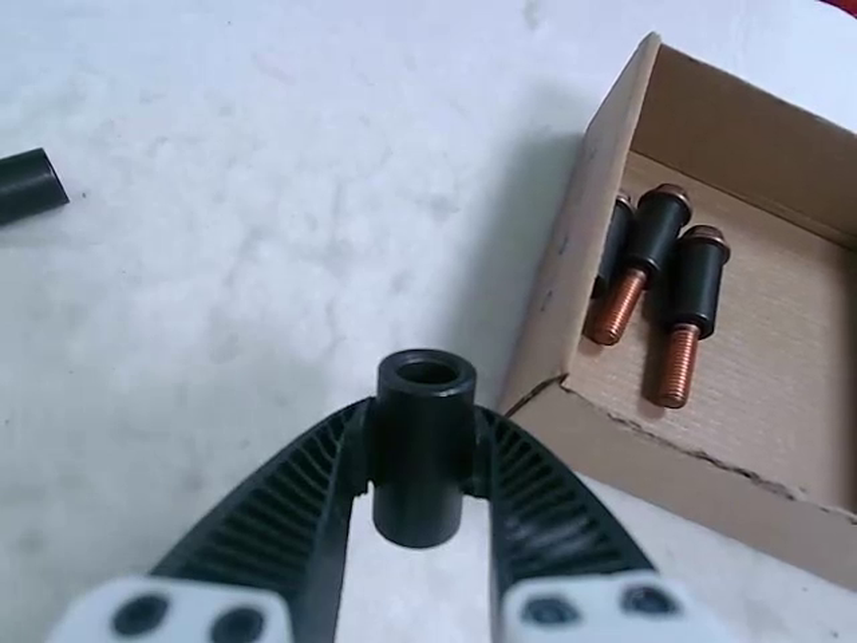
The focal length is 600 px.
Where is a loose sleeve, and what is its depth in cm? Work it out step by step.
Pixel: (27, 184)
Endpoints: (14, 155), (35, 214)
Size in pixels = √((35 − 14)² + (214 − 155)²) = 63 px
True size ≈ 1.8 cm
Depth = focal length × true size ÷ size in pixels = 600 × 1.8 ÷ 63 = 17.1 cm
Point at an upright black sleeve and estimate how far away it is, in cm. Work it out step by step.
Pixel: (425, 442)
Endpoints: (422, 350), (422, 548)
Size in pixels = 548 − 350 = 198 px
True size ≈ 4.2 cm
Depth = focal length × true size ÷ size in pixels = 600 × 4.2 ÷ 198 = 12.7 cm
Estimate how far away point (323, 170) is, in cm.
22.2
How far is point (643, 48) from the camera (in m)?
0.22
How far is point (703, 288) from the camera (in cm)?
21.3
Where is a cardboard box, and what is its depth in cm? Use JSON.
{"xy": [589, 228], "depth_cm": 18.0}
